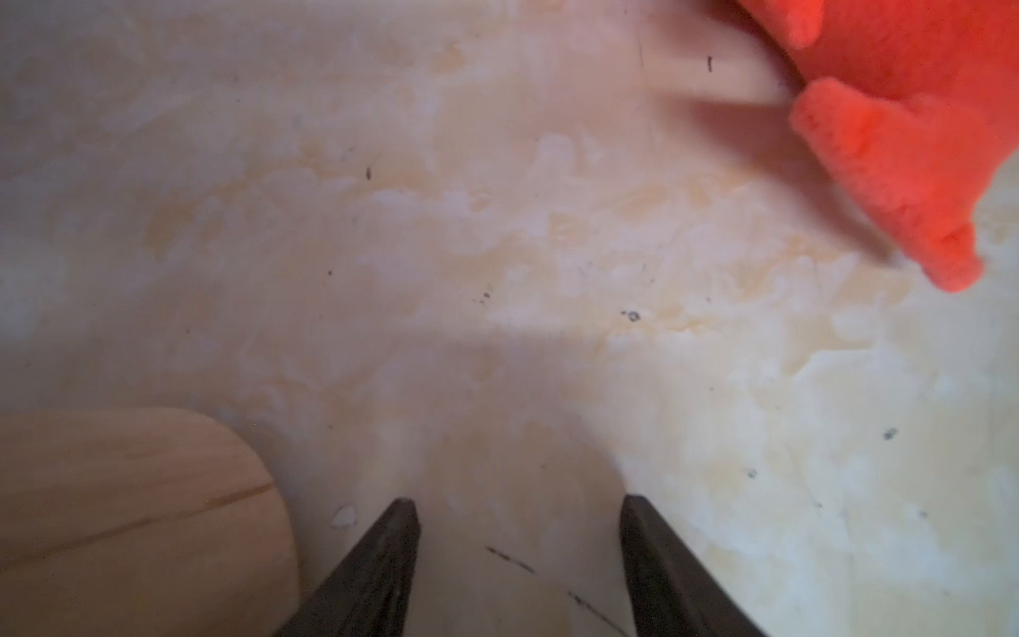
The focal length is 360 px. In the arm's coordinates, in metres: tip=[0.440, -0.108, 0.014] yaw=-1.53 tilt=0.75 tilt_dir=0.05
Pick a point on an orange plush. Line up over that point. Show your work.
Orange plush: at (907, 104)
Going straight down, the gripper lands at: (515, 513)
Gap right in the image ≈ 0.099 m
Gap up in the image ≈ 0.093 m
Image right, in the arm's axes = (cos(yaw), sin(yaw)) = (cos(-1.53), sin(-1.53)) = (0.041, -0.999)
Image up, in the arm's axes = (-sin(yaw), cos(yaw)) = (0.999, 0.041)
Move = gap right × image right + gap up × image up = 0.099 × (0.041, -0.999) + 0.093 × (0.999, 0.041) = (0.097, -0.095) m
New position = tip + move = (0.440, -0.108) + (0.097, -0.095) = (0.537, -0.203) m
Length of the move = √(0.097² + (-0.095)²) = 0.136 m
Lined up before moving (within 0.02 m)? 0.136 ≥ 0.02, so no
